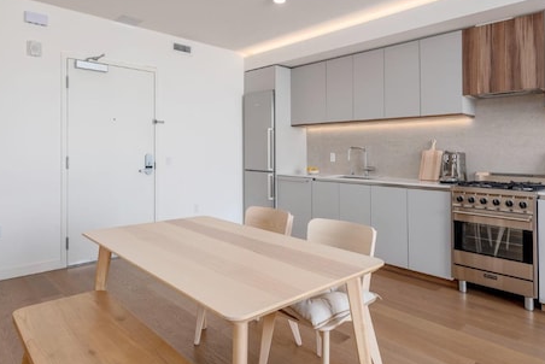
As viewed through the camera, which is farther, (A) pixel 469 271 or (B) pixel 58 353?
(A) pixel 469 271

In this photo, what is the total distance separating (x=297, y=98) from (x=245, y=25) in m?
1.21

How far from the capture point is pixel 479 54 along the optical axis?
3181 mm

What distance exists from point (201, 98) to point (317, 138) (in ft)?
5.41

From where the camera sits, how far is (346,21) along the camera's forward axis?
3923 millimetres

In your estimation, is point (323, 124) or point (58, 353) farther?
point (323, 124)

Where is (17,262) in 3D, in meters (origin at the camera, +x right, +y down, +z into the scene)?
(-2.40, 0.75, 3.51)

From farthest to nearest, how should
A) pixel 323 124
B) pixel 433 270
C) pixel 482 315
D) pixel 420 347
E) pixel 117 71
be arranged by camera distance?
pixel 323 124 → pixel 117 71 → pixel 433 270 → pixel 482 315 → pixel 420 347

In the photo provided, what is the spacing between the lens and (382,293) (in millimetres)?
3188

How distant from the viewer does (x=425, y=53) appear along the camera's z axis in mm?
3532

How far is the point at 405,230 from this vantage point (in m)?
3.52

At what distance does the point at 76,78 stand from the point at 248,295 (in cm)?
347

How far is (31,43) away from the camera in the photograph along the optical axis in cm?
341

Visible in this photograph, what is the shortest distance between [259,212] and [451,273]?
1.92 meters

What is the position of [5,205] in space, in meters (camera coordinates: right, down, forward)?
(-2.45, 0.21, 3.39)

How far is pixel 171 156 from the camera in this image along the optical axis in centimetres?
449

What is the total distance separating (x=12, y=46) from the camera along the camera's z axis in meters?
3.33

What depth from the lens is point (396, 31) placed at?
3472 mm

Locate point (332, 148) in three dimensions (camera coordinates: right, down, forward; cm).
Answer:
(80, -45, 486)

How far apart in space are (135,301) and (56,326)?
148cm

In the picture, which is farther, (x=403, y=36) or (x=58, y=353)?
(x=403, y=36)

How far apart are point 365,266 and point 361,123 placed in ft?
10.7

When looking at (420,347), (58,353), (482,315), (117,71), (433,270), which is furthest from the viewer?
(117,71)
